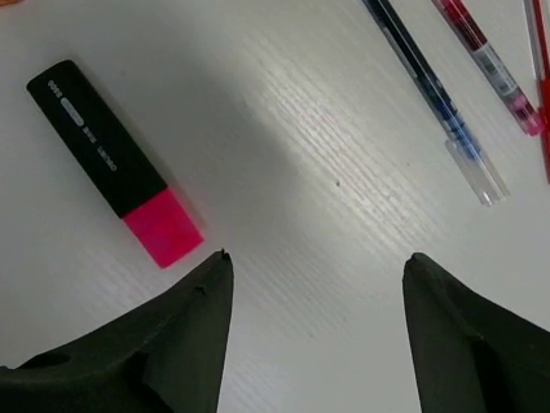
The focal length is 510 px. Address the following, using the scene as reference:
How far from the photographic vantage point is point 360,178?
267 mm

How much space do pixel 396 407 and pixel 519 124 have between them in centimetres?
17.8

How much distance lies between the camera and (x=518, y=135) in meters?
0.267

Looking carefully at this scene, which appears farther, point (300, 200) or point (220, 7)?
point (300, 200)

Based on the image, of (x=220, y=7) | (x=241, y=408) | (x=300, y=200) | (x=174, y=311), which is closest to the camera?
(x=174, y=311)

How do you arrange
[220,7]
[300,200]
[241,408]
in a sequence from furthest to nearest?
[241,408] > [300,200] > [220,7]

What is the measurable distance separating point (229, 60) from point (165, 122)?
4.4cm

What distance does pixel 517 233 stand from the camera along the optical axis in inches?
11.02

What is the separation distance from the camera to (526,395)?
2.39 inches

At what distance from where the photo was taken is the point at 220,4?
0.799ft

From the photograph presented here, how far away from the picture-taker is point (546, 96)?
25.9cm

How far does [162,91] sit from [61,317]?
0.126 metres

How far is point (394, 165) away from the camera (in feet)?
0.874

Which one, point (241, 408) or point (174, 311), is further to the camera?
point (241, 408)

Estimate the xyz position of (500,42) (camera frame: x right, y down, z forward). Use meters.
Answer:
(0.119, -0.087, 0.256)

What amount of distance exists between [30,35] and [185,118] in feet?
0.255

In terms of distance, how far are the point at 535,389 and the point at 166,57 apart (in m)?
0.226

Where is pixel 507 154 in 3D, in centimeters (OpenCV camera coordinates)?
(12.9, -2.9, 26.9)

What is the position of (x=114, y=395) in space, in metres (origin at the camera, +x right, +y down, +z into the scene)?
(-0.020, 0.024, 0.066)

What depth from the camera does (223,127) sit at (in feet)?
0.840

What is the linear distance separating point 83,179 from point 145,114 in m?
0.044

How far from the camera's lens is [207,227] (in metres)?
0.266
